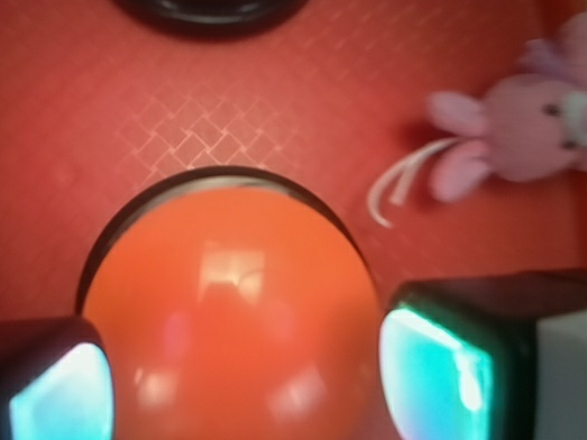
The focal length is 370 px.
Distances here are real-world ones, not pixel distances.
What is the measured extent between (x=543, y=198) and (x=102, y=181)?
0.534ft

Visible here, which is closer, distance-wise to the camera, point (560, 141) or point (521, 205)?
point (560, 141)

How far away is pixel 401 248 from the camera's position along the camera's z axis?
132mm

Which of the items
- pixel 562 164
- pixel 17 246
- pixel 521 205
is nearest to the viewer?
pixel 17 246

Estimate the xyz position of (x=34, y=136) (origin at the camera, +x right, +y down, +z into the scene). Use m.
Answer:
(-0.082, -0.027, 0.107)

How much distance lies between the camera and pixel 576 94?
116 millimetres

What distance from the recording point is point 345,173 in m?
0.130

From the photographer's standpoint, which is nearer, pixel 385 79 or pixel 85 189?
pixel 85 189

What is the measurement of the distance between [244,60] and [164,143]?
41 mm

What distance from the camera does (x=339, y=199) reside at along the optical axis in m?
0.129

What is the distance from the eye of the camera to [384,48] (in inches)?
5.46

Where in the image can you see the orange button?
(232, 336)

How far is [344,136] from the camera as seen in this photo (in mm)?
131

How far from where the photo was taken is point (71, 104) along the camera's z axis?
0.362 ft

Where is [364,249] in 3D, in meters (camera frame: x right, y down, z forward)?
(0.024, 0.010, 0.129)

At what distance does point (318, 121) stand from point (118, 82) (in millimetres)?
69

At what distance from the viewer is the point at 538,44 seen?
0.119 metres

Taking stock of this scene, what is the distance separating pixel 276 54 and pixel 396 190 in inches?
2.50
